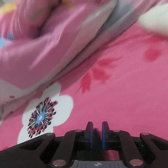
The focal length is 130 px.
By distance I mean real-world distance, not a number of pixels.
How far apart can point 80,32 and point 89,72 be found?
0.11 metres

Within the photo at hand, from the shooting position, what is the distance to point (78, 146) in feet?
0.28

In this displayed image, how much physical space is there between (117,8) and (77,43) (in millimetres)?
203

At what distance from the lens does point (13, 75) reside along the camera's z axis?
1.074 ft

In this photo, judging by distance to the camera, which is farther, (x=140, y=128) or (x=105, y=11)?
(x=105, y=11)

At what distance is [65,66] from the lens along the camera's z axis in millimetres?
400

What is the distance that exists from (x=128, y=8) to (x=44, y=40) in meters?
0.30

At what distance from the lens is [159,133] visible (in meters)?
0.14

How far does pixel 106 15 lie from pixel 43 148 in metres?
0.41

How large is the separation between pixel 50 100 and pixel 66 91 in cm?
6.1

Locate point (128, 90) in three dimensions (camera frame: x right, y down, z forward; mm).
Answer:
(81, 11, 230)

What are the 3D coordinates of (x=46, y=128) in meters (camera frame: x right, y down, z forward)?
(-0.094, 0.109, 0.305)

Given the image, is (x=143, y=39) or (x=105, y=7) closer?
(x=143, y=39)

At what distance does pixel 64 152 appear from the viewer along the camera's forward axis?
64mm

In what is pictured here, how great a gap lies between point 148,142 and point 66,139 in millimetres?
53

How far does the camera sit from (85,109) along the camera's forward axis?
267 millimetres

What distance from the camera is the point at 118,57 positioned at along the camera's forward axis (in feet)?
1.05

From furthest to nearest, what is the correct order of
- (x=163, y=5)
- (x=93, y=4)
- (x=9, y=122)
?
(x=9, y=122) > (x=93, y=4) > (x=163, y=5)

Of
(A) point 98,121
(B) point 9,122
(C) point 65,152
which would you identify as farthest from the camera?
(B) point 9,122

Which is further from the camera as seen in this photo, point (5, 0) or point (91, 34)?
point (5, 0)

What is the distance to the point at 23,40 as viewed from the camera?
0.36m

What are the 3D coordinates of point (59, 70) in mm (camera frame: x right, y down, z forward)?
(-74, -40, 384)

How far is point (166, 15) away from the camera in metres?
0.23
